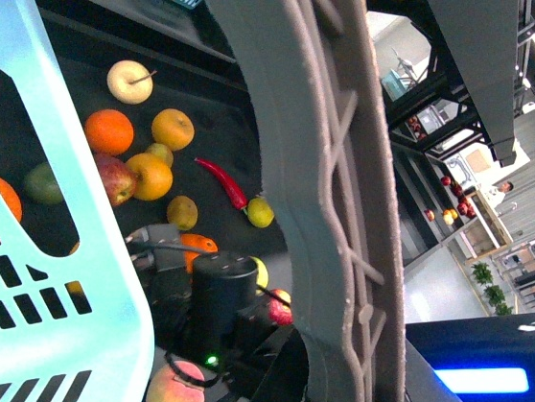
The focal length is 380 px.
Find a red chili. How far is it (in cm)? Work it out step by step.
Location: (235, 194)
Endpoints: (204, 159), (246, 207)
Apparent span = √((246 - 204)² + (207 - 159)²) = 64 px
Actual span ≈ 14.3 cm
Depth = focal length · actual span / apparent span = 380 · 14.3 / 64 = 84.9 cm
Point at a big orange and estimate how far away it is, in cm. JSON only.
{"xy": [109, 131], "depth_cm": 60.9}
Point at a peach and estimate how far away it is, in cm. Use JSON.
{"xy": [174, 400], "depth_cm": 49.4}
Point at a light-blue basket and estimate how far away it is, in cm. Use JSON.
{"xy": [73, 373], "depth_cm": 22.7}
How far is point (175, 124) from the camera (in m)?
0.75
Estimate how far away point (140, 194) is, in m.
0.63
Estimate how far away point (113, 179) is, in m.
0.57
